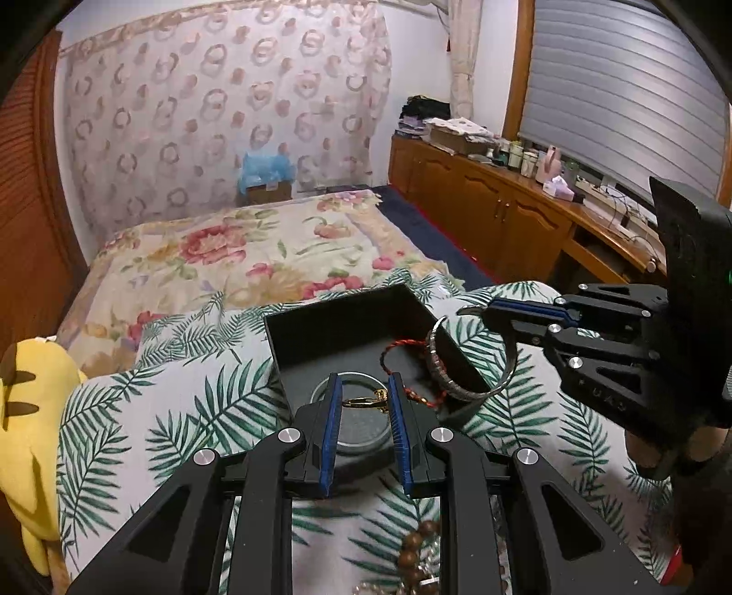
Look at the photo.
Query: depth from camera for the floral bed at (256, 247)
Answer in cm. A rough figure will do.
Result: 91
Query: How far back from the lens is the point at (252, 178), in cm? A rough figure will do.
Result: 159
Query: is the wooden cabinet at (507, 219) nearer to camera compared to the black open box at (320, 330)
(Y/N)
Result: N
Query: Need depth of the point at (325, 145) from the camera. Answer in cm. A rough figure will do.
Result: 172
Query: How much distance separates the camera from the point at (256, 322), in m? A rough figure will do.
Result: 0.63
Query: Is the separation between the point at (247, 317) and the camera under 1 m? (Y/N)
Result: Y
